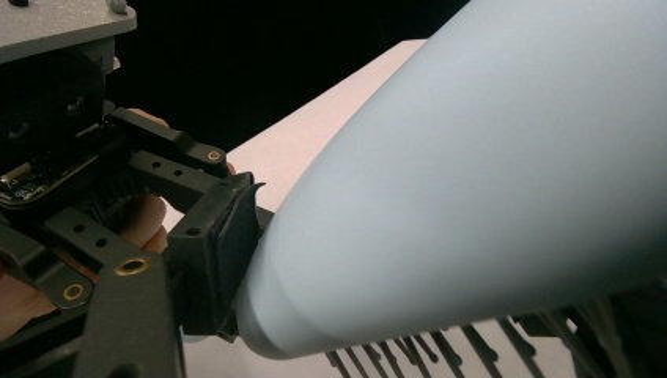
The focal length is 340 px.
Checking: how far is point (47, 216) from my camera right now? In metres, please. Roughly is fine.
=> 0.11 m.
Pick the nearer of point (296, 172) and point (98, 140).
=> Point (98, 140).
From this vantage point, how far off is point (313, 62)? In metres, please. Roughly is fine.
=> 1.10 m.
